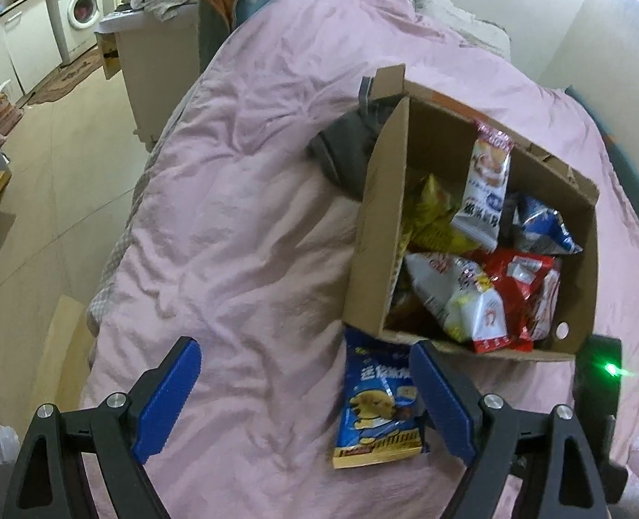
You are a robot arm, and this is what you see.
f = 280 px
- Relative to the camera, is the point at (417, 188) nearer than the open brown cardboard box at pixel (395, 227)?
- nope
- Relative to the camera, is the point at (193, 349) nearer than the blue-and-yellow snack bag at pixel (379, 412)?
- yep
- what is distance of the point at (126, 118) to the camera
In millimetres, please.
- I'd estimate 927 mm.
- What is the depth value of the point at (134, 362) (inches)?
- Roughly 6.9 in.
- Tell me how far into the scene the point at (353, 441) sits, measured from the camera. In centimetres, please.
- Depth: 18.6 cm.
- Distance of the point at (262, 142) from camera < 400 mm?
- yep
